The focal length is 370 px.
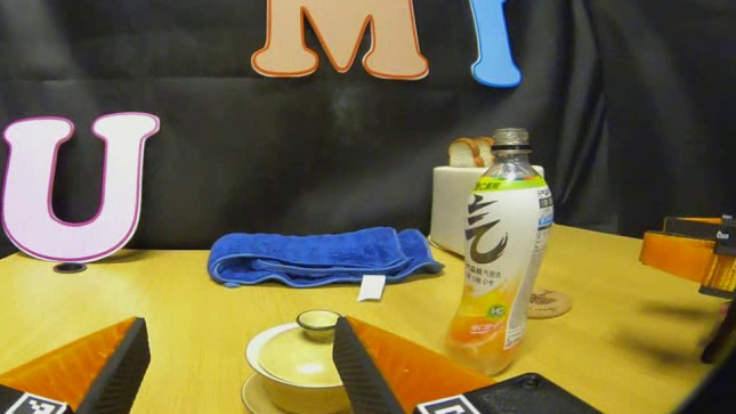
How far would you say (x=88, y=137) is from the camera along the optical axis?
0.569 m

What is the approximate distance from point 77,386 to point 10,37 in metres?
0.909

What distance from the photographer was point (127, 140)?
0.593 metres

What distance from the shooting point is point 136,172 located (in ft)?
1.946

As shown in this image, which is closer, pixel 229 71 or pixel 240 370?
pixel 240 370

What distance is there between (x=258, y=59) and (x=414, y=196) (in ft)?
1.612

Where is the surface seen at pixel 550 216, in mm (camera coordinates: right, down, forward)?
(138, 12, 250)

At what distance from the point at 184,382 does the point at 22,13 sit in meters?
0.917

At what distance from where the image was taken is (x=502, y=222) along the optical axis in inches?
9.60

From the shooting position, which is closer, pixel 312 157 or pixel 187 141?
pixel 187 141

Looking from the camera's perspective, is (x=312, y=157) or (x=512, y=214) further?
(x=312, y=157)

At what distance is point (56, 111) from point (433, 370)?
831 mm

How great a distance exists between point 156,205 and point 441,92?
715 millimetres

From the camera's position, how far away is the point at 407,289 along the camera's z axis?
0.542m

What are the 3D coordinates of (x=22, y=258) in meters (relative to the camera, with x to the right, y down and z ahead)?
(-0.641, 0.147, 0.463)

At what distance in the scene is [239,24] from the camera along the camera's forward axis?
61.4cm

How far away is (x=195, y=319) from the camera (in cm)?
38.4

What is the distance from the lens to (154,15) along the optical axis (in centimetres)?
55.5

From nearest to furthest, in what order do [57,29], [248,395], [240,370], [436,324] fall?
[248,395], [240,370], [436,324], [57,29]

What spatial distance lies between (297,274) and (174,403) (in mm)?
335

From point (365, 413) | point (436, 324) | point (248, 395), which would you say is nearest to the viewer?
point (365, 413)

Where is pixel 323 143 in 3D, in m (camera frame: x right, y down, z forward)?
(-0.091, -0.152, 0.751)

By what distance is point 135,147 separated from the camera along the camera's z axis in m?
0.598
